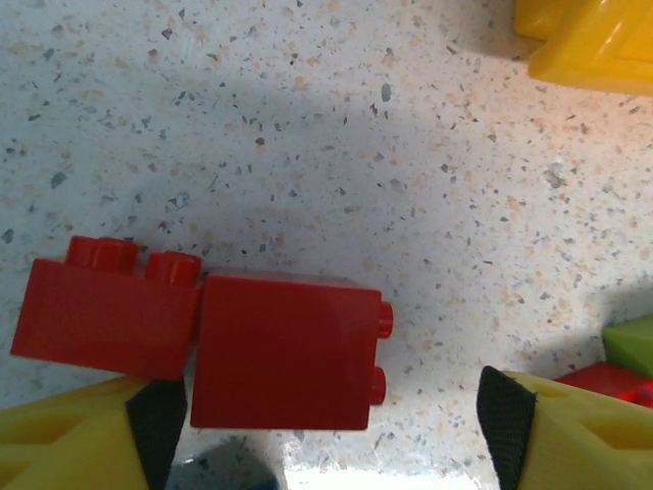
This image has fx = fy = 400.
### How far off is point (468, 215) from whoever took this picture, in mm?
126 mm

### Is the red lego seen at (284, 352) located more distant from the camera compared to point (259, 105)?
No

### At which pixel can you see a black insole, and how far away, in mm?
I don't see the black insole anywhere in the frame.

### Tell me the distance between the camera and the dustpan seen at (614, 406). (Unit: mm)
I can't tell, because I don't see any dustpan.

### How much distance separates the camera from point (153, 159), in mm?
108 mm

